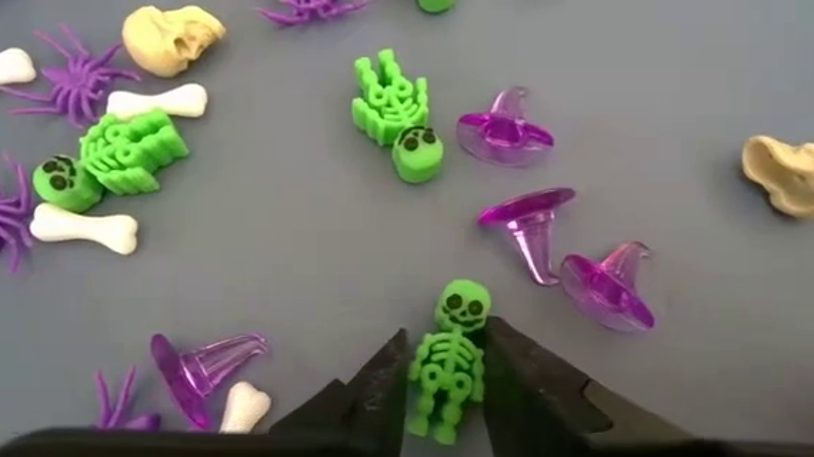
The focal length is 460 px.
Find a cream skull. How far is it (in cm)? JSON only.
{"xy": [794, 170], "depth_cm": 10.7}
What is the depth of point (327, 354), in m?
0.108
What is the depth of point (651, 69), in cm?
12.5
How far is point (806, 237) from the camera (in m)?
0.114
